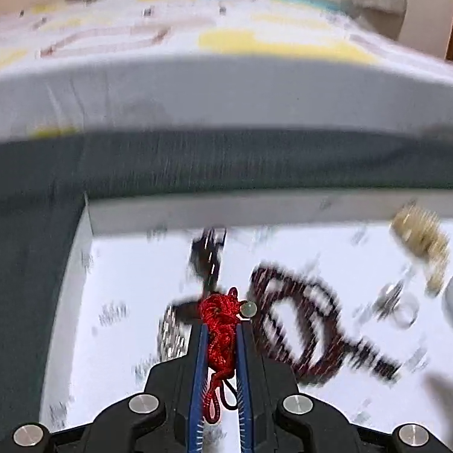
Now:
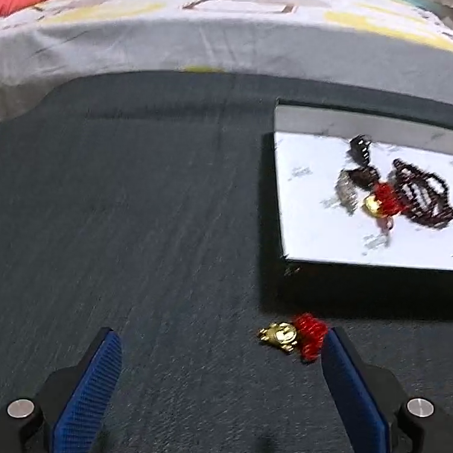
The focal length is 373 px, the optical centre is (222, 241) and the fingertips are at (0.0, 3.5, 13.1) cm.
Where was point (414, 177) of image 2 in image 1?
[287, 292]
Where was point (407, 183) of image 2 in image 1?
[273, 310]
